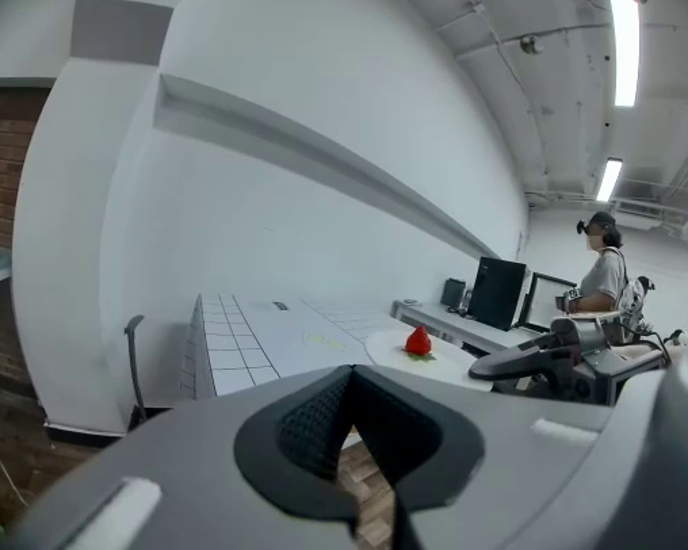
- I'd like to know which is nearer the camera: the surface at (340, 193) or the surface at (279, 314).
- The surface at (279, 314).
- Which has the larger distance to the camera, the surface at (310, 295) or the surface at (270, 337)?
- The surface at (310, 295).
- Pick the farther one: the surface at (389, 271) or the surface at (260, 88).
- The surface at (389, 271).
